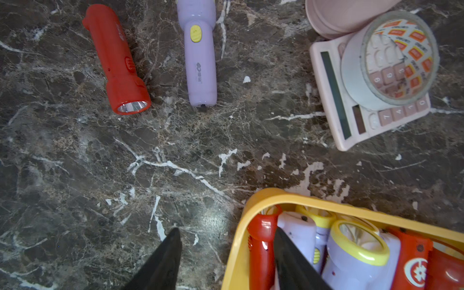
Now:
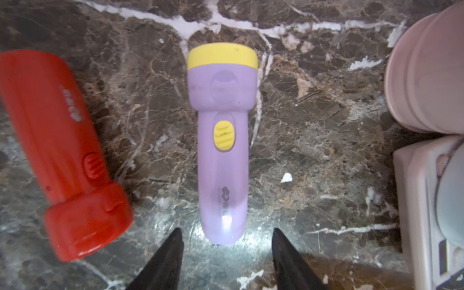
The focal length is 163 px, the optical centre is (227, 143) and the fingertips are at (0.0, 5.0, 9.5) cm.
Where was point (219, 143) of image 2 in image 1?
[193, 37]
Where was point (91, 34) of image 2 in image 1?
[128, 2]
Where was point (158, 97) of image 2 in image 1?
[164, 33]
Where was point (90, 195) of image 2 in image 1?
[129, 75]
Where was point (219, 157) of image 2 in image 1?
[194, 46]
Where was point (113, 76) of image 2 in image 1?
[140, 24]
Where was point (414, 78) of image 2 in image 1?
out of view
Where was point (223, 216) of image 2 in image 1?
[199, 81]
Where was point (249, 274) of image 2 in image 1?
[227, 151]
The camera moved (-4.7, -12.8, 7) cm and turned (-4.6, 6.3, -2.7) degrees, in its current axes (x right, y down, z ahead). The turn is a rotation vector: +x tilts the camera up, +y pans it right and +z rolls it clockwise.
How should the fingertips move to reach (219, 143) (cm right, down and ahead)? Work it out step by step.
Match in image 1: (193, 37)
Lens distortion: small, but non-square pixels can throw off triangulation
Depth ≈ 9.9 cm
Right of the camera = (x - centre x) · depth / focal length = (219 - 227) · 9.9 / 163 = -0.5 cm
Down from the camera = (y - centre y) · depth / focal length = (143 - 143) · 9.9 / 163 = 0.0 cm
Offset = (right, down, depth) - fingertips = (-0.5, 0.0, 9.9) - (0.0, 5.0, 9.5) = (-0.5, -5.0, 0.4) cm
Would closing now pinch that exact spot? no
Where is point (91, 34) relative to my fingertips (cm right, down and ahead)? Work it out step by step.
Match in image 1: (128, 2)
Lens distortion: small, but non-square pixels can throw off triangulation
Depth ≈ 12.0 cm
Right of the camera ≈ -10.1 cm
Down from the camera ≈ -7.6 cm
Offset = (right, down, depth) - fingertips = (-10.1, -7.6, 12.0) - (0.0, 5.0, 9.5) = (-10.1, -12.6, 2.5) cm
Would closing now pinch that exact spot? no
